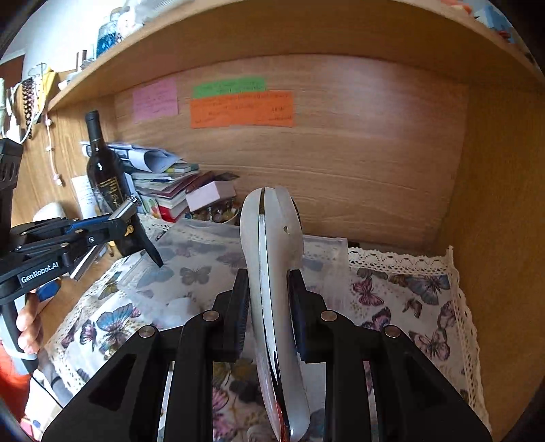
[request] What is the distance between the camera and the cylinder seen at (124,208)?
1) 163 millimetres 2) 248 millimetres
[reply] 1
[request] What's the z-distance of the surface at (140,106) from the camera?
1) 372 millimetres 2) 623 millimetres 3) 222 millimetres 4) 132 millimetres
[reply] 1
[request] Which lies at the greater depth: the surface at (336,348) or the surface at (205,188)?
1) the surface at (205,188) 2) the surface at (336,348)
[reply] 1
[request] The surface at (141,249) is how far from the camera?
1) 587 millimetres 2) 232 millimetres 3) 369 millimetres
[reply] 3
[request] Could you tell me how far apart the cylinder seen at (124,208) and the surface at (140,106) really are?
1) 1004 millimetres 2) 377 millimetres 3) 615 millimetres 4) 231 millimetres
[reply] 2
